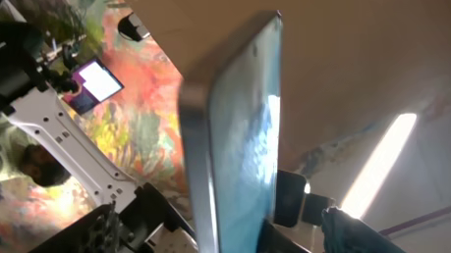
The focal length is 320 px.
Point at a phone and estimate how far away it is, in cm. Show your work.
Location: (100, 84)
Endpoints: (77, 68), (99, 103)
Apparent size = √((99 − 77)² + (103 − 68)²) = 41 px
True size ≈ 31.3 cm
Distance from the camera = focal length × true size ÷ apparent size = 320 × 31.3 ÷ 41 = 244.3 cm
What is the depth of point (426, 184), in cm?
259.2
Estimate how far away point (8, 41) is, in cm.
40.4
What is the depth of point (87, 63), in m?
2.335
